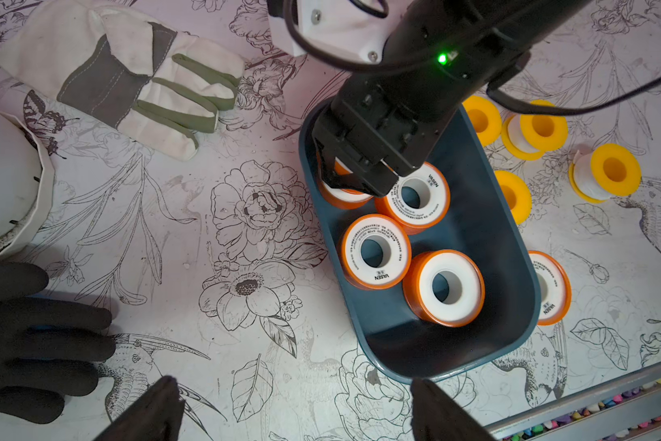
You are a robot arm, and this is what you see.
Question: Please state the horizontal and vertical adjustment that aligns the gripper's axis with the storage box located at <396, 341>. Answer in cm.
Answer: It's 10.2 cm right and 12.7 cm down in the gripper's frame.

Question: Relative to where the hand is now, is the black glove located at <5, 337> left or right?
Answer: My answer: left.

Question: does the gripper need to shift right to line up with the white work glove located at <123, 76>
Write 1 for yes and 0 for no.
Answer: 0

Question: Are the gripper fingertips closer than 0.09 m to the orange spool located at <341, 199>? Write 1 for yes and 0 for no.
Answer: 0

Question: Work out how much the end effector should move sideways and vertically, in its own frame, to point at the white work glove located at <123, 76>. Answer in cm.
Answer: You'd move 20.1 cm left and 10.3 cm up.

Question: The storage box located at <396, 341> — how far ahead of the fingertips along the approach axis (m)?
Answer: Still 0.144 m.

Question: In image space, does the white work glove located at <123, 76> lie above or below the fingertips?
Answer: In the photo, the white work glove located at <123, 76> is above the fingertips.

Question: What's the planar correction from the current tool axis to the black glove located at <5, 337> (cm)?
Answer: Go 25.6 cm left and 9.2 cm down.

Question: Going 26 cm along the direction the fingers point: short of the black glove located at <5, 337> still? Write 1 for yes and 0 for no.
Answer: 0

